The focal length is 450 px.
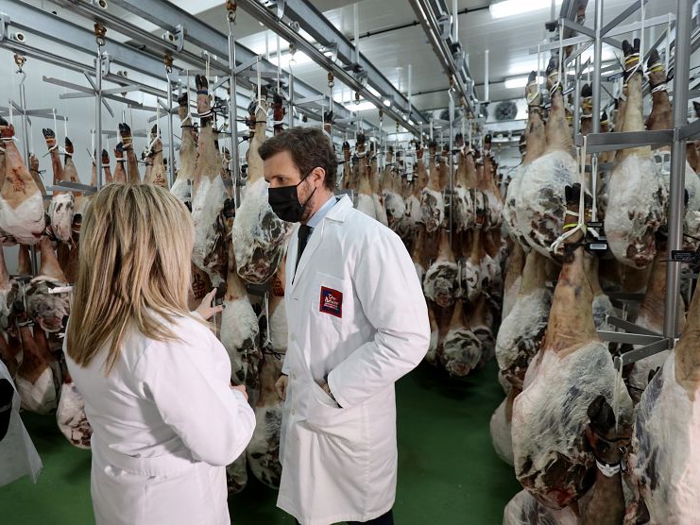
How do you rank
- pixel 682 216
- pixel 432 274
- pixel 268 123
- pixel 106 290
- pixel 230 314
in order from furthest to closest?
1. pixel 432 274
2. pixel 268 123
3. pixel 230 314
4. pixel 682 216
5. pixel 106 290

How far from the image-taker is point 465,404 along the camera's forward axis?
4141 millimetres

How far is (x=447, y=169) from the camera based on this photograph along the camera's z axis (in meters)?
4.63

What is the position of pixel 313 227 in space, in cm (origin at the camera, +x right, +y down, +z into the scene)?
(-16, -15, 194)

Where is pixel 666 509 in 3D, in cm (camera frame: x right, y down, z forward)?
(89, 69, 127)

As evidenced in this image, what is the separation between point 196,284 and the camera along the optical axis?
2.93 metres

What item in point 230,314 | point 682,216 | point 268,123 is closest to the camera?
point 682,216

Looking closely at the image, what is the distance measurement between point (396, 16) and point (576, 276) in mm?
4356

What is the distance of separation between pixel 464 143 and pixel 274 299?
2.47m

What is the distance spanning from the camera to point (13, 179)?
9.78 feet

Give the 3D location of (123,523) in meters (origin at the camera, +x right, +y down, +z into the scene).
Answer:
(-0.65, 0.75, 1.28)

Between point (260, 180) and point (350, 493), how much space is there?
160cm

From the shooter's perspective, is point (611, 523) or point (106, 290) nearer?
point (106, 290)

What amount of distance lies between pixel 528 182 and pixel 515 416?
118cm

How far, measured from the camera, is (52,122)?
4886 mm

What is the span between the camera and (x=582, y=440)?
5.72 ft

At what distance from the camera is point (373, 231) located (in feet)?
5.57

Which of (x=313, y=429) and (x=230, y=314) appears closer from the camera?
(x=313, y=429)

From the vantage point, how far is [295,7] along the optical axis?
270 cm

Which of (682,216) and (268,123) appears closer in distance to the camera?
(682,216)

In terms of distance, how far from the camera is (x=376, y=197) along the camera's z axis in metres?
4.07

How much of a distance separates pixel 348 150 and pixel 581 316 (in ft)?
10.1

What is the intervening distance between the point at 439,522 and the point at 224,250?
6.61ft
